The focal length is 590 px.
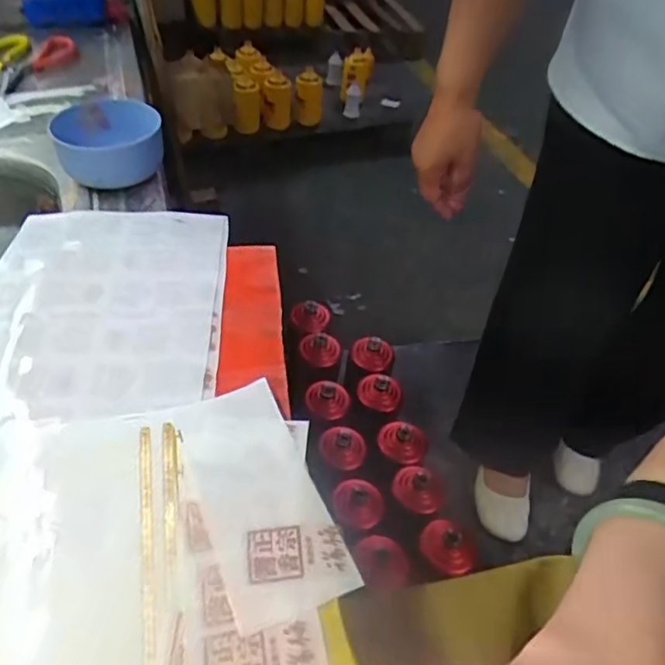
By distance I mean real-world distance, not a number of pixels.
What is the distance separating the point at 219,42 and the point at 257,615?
223.2cm

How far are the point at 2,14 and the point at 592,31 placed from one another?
2.944 ft

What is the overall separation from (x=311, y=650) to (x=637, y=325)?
0.943 m

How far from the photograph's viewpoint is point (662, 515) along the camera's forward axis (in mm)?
290

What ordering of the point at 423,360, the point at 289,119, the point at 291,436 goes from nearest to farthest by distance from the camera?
the point at 291,436
the point at 423,360
the point at 289,119

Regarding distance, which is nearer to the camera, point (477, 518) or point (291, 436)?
point (291, 436)

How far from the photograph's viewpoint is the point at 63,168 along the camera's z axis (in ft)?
2.022

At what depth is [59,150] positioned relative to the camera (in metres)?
0.604

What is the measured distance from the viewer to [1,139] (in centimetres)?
67.0

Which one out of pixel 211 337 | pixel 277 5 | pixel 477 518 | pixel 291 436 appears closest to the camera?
pixel 291 436

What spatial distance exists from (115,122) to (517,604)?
0.610 meters

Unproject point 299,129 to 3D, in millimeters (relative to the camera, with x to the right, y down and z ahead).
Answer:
(-127, -778, 2264)

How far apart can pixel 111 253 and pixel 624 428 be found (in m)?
1.053

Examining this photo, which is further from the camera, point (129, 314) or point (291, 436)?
point (129, 314)

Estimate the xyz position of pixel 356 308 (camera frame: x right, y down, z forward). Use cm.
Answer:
(6.8, -6.8, 164.3)

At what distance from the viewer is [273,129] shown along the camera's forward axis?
2.211m

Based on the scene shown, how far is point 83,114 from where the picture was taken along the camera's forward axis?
2.123 ft

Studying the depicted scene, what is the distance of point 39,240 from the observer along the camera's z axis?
1.825 ft

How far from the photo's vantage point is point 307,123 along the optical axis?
225.8cm

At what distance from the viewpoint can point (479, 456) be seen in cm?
122.2

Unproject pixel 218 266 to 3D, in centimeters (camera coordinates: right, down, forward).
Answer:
(-10.0, -5.8, 51.7)

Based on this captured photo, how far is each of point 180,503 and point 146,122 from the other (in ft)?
1.430

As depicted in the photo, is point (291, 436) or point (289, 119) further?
point (289, 119)
